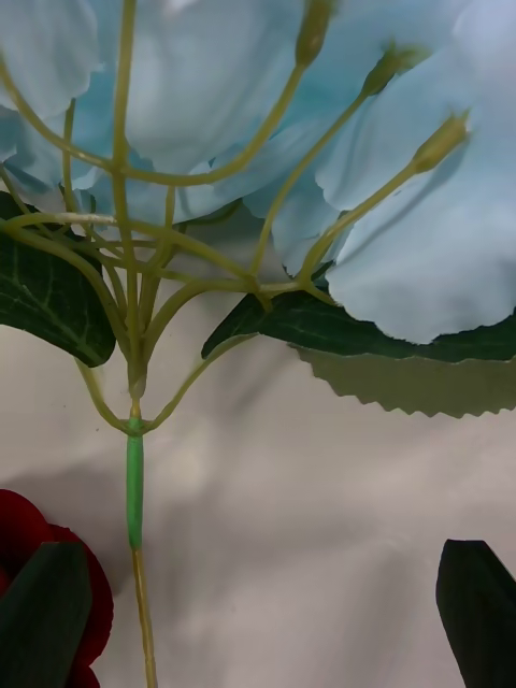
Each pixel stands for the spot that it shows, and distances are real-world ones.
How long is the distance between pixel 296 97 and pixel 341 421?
0.085m

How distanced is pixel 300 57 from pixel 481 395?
97 mm

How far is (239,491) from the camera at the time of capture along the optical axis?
12.8 cm

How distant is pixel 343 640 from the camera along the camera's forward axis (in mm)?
128

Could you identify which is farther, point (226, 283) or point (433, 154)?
point (226, 283)

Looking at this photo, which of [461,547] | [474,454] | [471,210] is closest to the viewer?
[471,210]

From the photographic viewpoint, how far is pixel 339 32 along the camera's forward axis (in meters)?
0.062

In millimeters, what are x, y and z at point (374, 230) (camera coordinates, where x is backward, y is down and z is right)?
(-72, -20, 21)

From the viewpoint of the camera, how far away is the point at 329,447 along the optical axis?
0.124 metres

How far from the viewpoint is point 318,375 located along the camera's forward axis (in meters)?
0.123

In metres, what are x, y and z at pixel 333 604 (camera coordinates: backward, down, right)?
(-0.128, 0.079, 0.025)

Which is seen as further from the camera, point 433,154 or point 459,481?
point 459,481

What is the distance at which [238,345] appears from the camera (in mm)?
125

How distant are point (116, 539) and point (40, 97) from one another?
0.403 feet

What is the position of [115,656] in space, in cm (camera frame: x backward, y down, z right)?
(-13.8, 10.3, -4.5)

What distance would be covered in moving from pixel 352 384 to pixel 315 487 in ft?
0.108

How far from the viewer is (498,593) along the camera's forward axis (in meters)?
0.077

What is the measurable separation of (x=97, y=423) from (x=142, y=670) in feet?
0.275

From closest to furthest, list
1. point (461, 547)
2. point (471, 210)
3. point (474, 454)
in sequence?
1. point (471, 210)
2. point (461, 547)
3. point (474, 454)

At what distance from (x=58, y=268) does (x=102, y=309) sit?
13mm

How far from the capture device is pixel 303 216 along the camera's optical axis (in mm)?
93

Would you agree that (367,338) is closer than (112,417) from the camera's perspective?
Yes

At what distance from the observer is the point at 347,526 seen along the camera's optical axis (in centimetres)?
12.5
